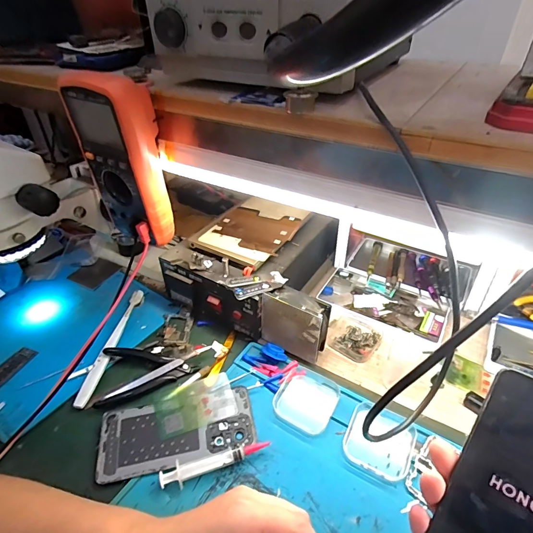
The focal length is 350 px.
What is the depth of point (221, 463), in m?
0.34
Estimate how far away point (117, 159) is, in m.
0.36
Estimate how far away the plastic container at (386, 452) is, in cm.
35.9
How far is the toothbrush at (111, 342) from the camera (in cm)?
46.8
